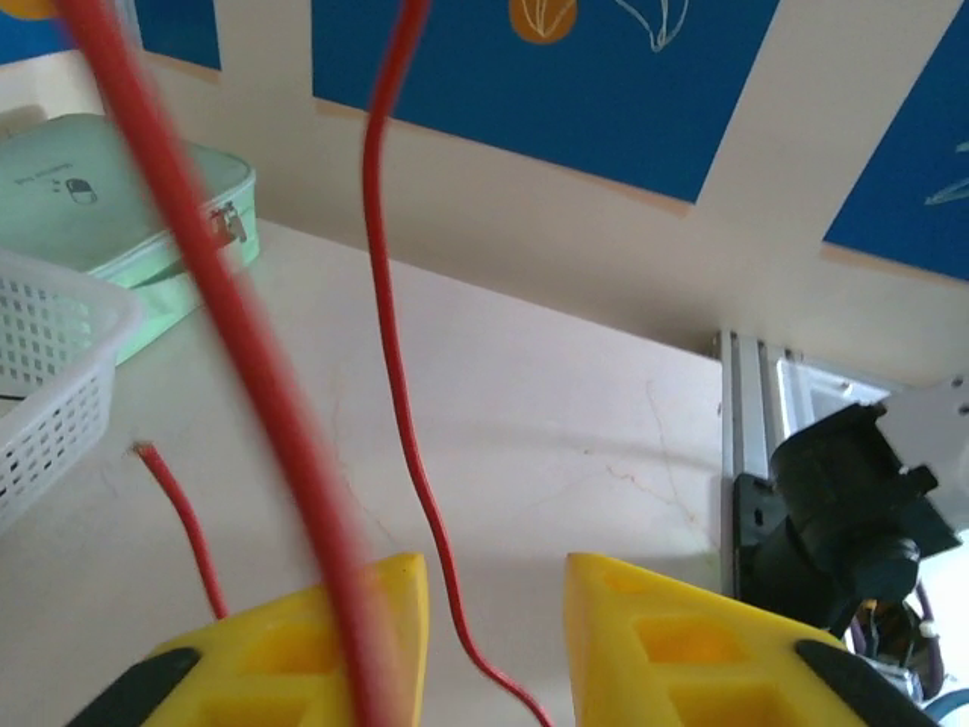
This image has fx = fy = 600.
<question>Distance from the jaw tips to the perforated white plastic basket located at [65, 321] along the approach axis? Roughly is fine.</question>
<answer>Approximately 29 centimetres.</answer>
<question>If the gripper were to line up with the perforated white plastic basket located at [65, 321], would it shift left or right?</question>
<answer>Left.</answer>
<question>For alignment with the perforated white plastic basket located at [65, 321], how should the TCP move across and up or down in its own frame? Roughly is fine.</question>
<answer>28 centimetres left / 7 centimetres down.</answer>
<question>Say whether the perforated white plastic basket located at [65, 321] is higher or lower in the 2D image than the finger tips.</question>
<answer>Higher.</answer>
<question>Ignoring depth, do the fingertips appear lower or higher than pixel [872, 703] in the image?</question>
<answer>Higher.</answer>
